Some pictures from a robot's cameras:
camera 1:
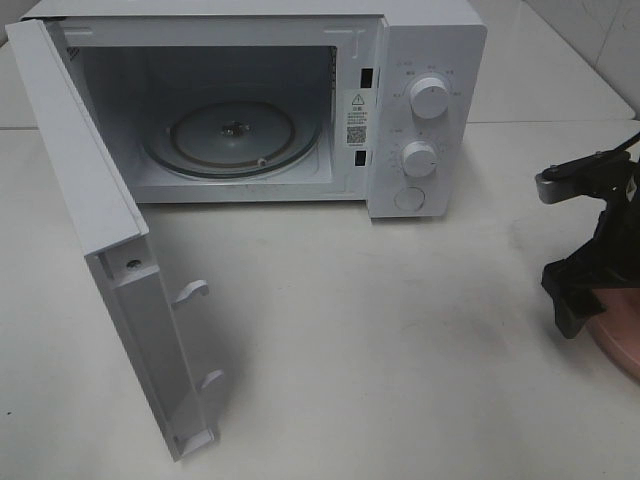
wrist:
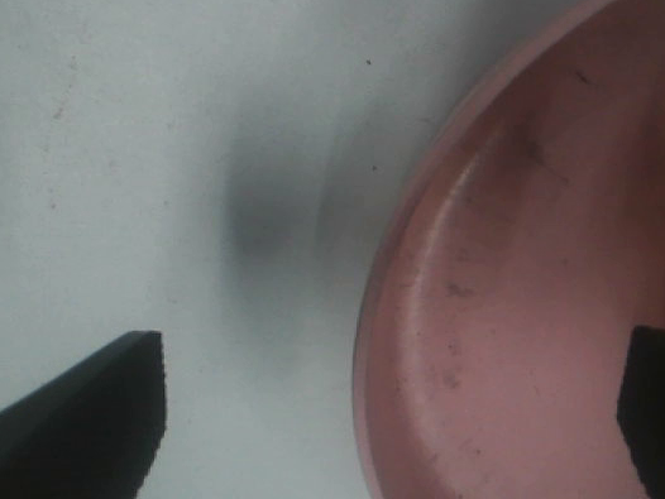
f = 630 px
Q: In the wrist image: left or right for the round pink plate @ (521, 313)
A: right
